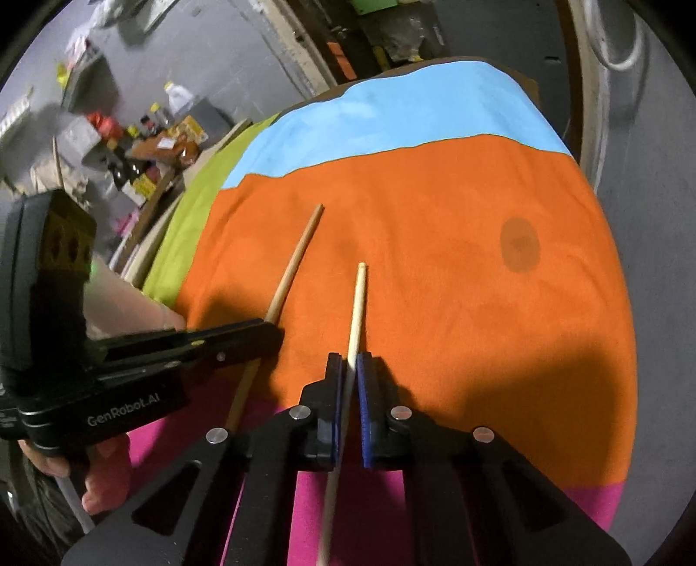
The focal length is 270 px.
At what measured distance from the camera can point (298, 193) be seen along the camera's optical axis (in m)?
0.22

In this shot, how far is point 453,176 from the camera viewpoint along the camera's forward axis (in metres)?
0.15

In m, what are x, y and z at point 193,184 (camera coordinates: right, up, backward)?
(-0.256, 0.179, -0.374)

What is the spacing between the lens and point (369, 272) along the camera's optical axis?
145 mm

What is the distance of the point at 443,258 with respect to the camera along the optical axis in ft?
0.42

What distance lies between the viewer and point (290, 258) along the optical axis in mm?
181

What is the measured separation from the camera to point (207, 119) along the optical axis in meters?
0.54

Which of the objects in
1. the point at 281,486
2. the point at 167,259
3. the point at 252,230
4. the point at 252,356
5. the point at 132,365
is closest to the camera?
the point at 281,486

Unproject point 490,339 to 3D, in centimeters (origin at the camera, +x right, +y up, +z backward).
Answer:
(6.1, -2.1, -9.9)

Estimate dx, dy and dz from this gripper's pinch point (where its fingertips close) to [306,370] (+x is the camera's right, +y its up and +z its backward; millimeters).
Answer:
(-21, -4, -3)

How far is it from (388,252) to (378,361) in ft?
0.20

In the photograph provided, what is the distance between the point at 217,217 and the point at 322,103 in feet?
0.67

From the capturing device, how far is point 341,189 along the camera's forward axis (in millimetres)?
192

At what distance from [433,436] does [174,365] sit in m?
0.10

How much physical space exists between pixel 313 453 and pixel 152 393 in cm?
6.0

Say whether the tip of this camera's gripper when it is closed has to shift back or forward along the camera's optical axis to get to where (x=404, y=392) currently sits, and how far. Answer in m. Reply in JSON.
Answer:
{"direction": "back", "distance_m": 0.024}

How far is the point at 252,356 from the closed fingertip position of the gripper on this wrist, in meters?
0.05

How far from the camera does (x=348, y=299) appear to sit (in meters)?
0.14

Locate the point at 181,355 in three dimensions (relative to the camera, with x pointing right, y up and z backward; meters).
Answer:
(-0.071, -0.028, -0.098)

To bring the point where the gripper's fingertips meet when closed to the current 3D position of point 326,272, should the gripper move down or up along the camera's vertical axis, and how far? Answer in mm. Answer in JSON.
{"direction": "up", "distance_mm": 48}

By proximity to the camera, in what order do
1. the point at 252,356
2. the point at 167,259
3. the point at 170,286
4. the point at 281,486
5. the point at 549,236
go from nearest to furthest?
the point at 281,486
the point at 549,236
the point at 252,356
the point at 170,286
the point at 167,259

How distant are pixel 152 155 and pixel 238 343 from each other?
2.446ft

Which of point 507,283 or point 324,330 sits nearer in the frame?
point 507,283

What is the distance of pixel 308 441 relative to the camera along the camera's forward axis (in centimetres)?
7.1

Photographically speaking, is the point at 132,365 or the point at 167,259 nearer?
the point at 132,365

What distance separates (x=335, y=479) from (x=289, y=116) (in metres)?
0.40

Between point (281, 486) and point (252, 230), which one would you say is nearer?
point (281, 486)
